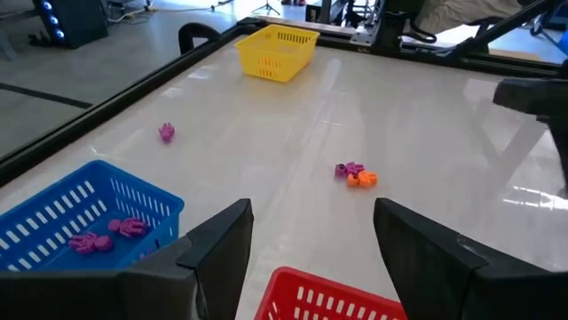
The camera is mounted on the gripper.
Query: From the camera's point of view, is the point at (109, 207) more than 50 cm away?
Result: no
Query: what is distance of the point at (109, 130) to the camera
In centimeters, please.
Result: about 42.4 cm
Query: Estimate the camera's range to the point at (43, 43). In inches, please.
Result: about 103.2 in
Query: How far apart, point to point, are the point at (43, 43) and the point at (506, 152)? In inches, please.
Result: about 139.4 in
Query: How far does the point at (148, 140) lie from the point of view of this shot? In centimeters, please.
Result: about 40.8 cm
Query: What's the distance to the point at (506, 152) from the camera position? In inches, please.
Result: about 16.2 in
